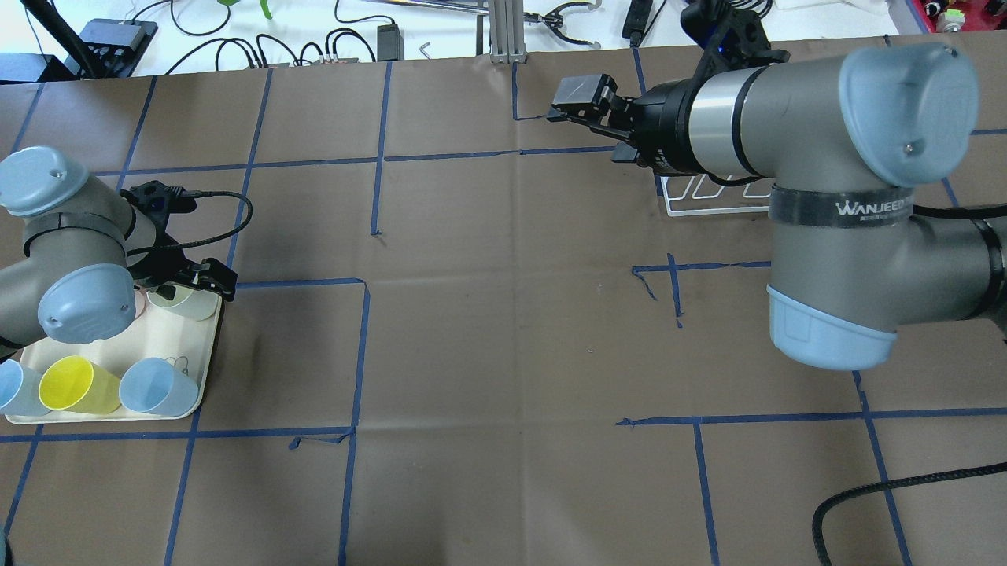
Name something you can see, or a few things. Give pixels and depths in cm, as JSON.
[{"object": "aluminium frame post", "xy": [507, 45], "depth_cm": 102.9}, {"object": "black power adapter", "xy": [390, 38], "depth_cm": 121.6}]
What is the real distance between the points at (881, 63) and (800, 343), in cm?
17.0
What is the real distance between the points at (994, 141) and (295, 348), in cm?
121.8
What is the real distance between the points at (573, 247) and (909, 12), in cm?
94.1
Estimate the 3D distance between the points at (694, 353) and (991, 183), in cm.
59.3
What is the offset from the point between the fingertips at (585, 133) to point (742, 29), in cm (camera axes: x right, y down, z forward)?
9.9, -4.0, -14.5
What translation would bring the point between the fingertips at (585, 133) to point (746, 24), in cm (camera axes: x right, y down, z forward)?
10.3, -4.5, -14.3
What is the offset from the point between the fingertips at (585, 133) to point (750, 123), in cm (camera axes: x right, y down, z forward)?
7.6, 5.2, -21.2
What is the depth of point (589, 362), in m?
0.822
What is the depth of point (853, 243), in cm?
32.5
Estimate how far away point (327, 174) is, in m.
0.989
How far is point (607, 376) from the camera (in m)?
0.806
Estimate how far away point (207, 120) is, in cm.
105.7
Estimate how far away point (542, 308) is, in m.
0.862
